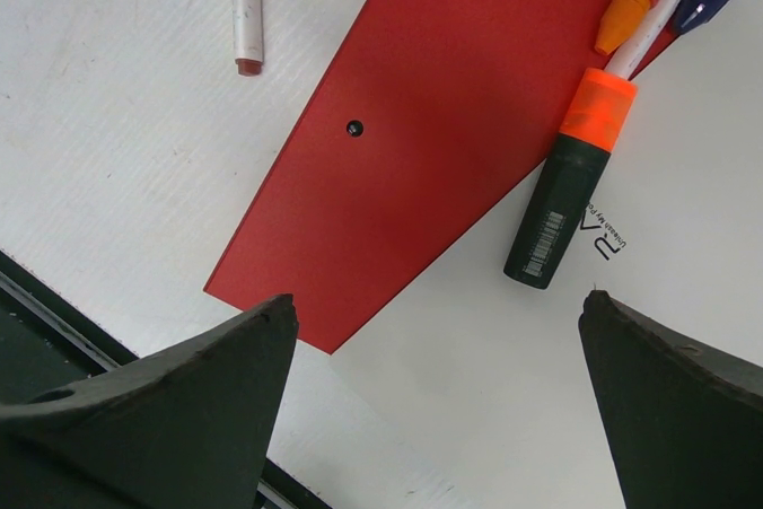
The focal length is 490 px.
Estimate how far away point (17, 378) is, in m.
0.28
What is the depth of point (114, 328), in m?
0.27
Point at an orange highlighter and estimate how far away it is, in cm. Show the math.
Pixel: (598, 108)
Opposite edges: (523, 282), (614, 75)
Size in the image = sqrt((614 - 523)^2 + (282 - 75)^2) = 226 px
True size: about 10.4 cm
Distance from the camera = focal length * true size / size in the image = 490 * 10.4 / 226 = 22.5 cm
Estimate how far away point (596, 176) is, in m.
0.23
